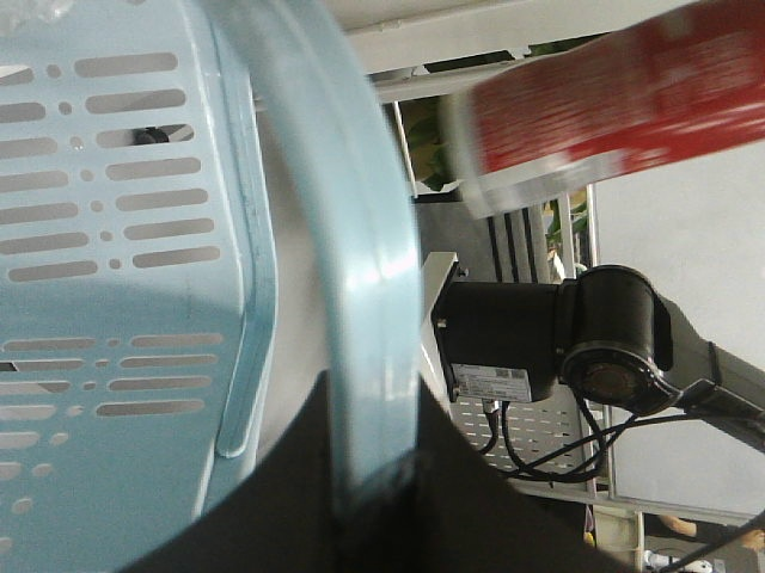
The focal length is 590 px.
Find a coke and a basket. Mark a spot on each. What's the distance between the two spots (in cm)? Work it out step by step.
Coke: pixel (622, 100), depth ≈ 20.5 cm
Basket: pixel (121, 239), depth ≈ 27.0 cm
Difference across the image ≈ 20.6 cm
Depth difference = 27.0 - 20.5 = 6.5 cm
Distance = √(difference across the image² + depth difference²) = √(20.6² + 6.5²) = 21.6 cm
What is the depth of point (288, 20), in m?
0.07
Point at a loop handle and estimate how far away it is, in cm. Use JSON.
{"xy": [372, 275], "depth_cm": 7.3}
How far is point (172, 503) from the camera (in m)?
0.21
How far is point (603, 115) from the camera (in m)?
0.21
